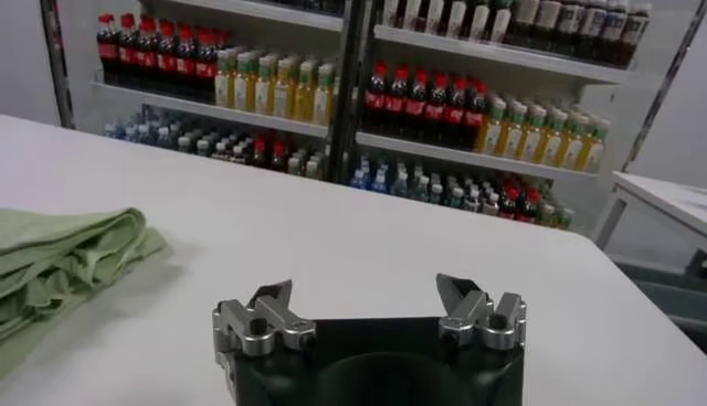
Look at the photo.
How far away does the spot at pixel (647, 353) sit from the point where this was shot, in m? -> 0.387 m
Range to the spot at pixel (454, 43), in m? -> 1.185 m
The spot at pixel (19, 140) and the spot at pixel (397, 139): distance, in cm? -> 100.0 cm
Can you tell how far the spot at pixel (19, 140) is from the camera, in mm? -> 586 mm
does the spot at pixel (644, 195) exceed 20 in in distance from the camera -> yes
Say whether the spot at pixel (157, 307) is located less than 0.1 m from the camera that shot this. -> no
